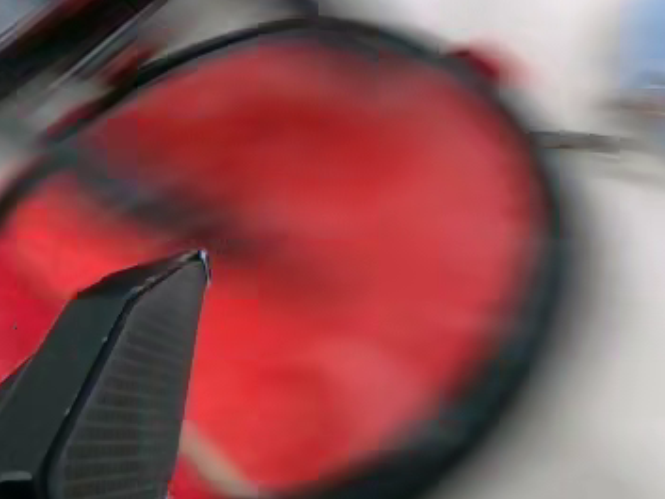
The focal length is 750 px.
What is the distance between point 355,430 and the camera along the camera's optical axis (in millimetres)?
212

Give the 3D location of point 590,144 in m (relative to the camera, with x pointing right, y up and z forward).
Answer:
(0.089, 0.036, 0.250)

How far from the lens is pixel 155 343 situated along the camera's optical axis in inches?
3.38

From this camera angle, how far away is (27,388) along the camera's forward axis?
0.070 metres

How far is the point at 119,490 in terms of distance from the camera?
0.248 ft

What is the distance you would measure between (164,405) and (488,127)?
0.190 meters

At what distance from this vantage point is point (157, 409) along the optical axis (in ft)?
0.286

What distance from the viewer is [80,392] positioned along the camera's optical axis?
0.069 m

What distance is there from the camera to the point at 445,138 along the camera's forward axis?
0.253m

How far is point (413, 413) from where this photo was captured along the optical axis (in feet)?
0.698

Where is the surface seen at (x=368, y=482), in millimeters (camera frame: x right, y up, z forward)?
(10, -63, 206)

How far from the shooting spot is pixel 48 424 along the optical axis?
66mm

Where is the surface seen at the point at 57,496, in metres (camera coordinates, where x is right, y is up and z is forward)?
(-0.023, -0.020, 0.063)
